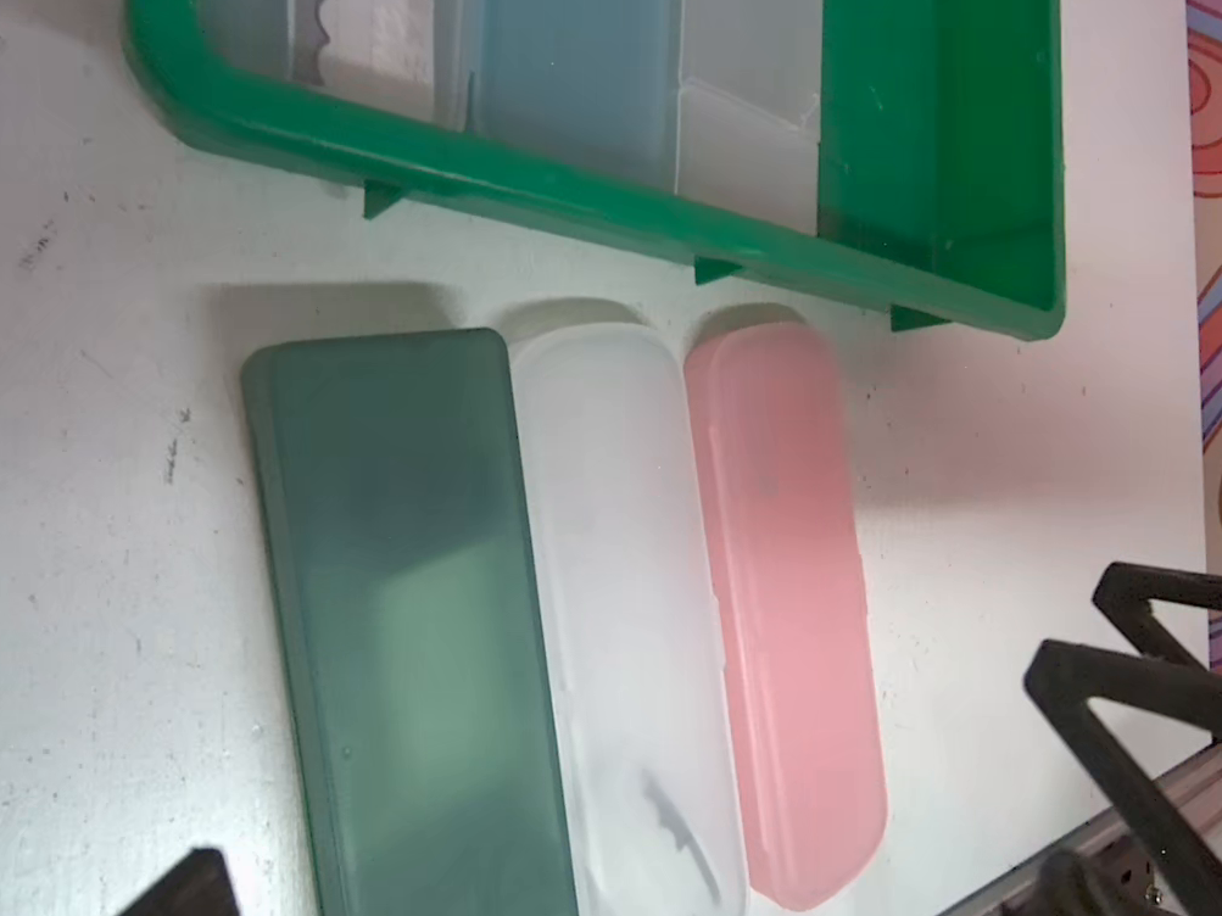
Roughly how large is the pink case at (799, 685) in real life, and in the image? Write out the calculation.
True span ~ 21.5 cm
Edges: (756, 326), (825, 899)
Span in the image = sqrt((825 - 756)**2 + (899 - 326)**2) = 577 px
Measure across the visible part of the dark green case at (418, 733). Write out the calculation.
True span ~ 6.9 cm
Edges: (298, 749), (552, 717)
Span in the image = sqrt((552 - 298)**2 + (749 - 717)**2) = 256 px
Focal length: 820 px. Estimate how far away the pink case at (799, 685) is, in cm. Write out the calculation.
Depth = focal length * true span / span in the image = 820 * 21.5 / 577 = 30.6 cm
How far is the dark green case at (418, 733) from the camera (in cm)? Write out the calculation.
Depth = focal length * true span / span in the image = 820 * 6.9 / 256 = 22.1 cm
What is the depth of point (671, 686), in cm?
28.4
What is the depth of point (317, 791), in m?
0.207
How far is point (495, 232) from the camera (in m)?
0.263
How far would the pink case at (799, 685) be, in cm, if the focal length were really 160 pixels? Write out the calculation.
Depth = focal length * true span / span in the image = 160 * 21.5 / 577 = 6.0 cm
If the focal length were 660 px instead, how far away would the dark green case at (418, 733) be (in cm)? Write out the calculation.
Depth = focal length * true span / span in the image = 660 * 6.9 / 256 = 17.8 cm
